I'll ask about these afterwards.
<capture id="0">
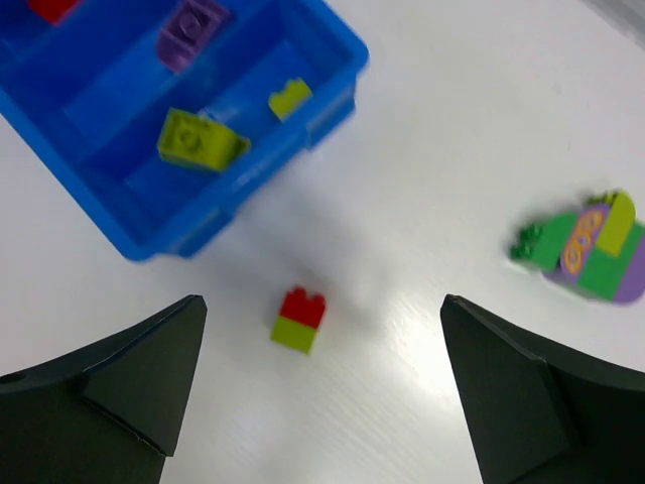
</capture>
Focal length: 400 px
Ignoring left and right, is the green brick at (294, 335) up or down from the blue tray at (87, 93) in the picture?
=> down
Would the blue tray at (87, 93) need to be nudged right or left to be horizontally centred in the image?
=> right
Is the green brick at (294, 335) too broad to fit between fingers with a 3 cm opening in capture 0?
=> No.
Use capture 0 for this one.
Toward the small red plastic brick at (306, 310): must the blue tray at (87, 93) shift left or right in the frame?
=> right
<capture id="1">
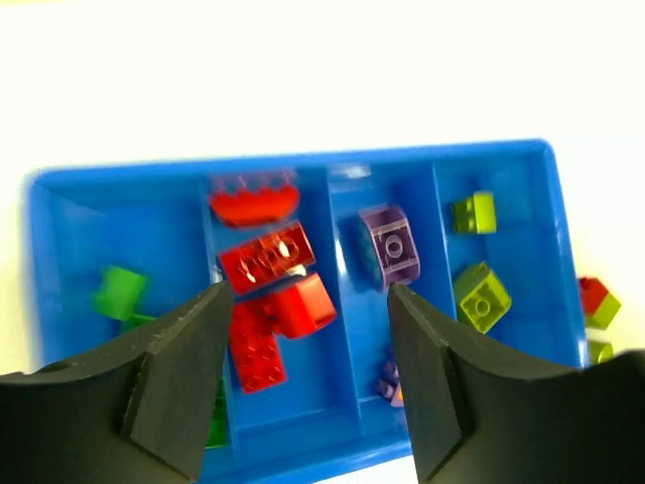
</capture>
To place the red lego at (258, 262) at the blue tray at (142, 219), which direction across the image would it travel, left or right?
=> left
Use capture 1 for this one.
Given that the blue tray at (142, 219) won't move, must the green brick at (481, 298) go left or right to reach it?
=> left
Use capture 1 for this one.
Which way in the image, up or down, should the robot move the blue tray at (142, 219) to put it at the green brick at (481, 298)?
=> down
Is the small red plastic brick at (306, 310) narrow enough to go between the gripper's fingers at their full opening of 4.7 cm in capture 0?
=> Yes.
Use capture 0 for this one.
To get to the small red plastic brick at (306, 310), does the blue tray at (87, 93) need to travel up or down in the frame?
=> down
